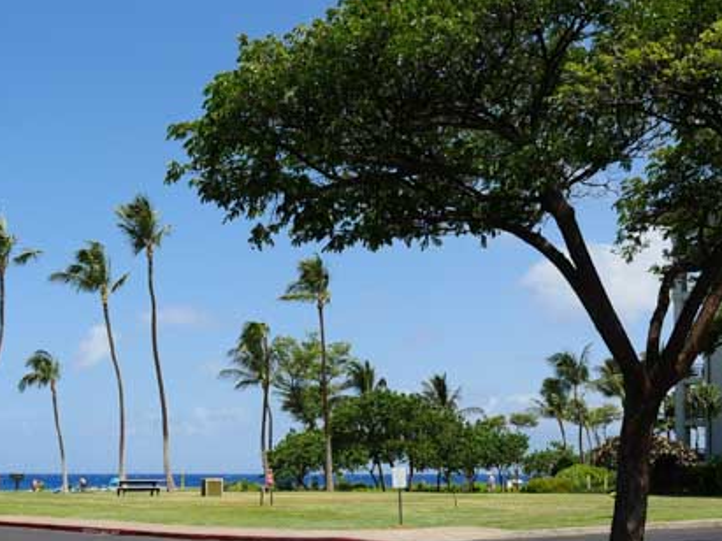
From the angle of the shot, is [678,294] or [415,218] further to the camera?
[678,294]

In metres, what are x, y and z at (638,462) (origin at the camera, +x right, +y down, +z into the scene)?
(3.55, 2.47, 16.38)

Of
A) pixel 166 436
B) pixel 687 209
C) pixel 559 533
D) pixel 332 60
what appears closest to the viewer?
pixel 332 60

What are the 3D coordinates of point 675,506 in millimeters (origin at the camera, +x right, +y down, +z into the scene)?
(9077, 6840, 37025)

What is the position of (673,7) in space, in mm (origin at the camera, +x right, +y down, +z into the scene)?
(3833, -3231, 15621)

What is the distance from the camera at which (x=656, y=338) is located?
1707 centimetres

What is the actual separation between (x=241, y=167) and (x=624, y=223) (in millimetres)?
7910

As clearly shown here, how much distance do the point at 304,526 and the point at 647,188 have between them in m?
13.7

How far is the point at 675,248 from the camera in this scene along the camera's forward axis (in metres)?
23.2

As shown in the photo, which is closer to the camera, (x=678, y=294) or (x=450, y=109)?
(x=450, y=109)

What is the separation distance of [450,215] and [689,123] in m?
3.46

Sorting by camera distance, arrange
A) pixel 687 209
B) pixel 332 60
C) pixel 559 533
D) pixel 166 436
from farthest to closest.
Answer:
pixel 166 436
pixel 559 533
pixel 687 209
pixel 332 60

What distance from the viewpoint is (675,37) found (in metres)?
15.6

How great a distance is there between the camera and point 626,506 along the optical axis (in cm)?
1621

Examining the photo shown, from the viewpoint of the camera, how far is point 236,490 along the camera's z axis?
2434 inches

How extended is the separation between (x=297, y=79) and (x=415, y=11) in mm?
1702

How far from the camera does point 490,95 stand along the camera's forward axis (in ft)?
55.5

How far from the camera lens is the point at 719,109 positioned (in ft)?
54.7

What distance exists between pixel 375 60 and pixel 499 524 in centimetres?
1804

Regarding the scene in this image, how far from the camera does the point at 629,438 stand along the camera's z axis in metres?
16.5

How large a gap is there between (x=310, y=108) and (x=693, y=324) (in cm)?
578

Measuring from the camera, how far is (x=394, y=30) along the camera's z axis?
50.5 ft

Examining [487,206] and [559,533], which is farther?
[559,533]
